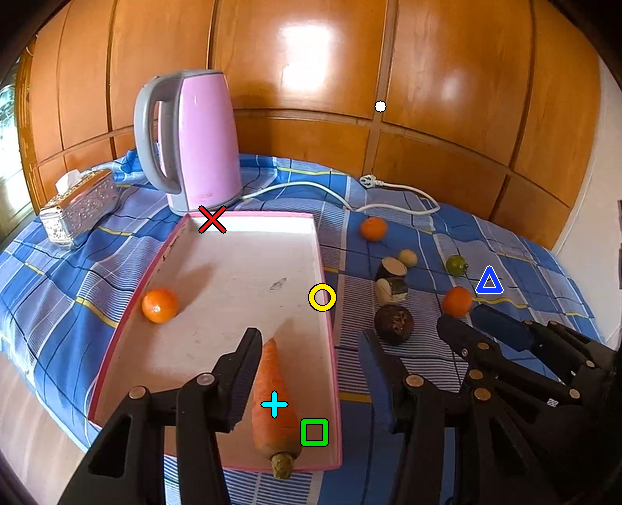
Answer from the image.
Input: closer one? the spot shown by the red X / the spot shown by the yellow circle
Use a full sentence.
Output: Between the spot shown by the red X and the spot shown by the yellow circle, the one more in the foreground is the spot shown by the yellow circle.
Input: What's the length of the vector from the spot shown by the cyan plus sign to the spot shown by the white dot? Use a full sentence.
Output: The segment joining the spot shown by the cyan plus sign and the spot shown by the white dot has a length of 551mm.
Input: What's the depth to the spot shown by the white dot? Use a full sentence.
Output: From the lens, the spot shown by the white dot is about 410mm away.
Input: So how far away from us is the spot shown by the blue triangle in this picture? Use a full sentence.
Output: The depth of the spot shown by the blue triangle is 317mm.
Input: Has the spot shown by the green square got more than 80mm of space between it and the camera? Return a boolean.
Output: true
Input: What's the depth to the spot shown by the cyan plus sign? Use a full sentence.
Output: The camera sees the spot shown by the cyan plus sign at a depth of 134mm.
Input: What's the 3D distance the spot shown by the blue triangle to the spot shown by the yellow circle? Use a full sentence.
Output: The estimated distance from the spot shown by the yellow circle to the spot shown by the blue triangle is 307mm.
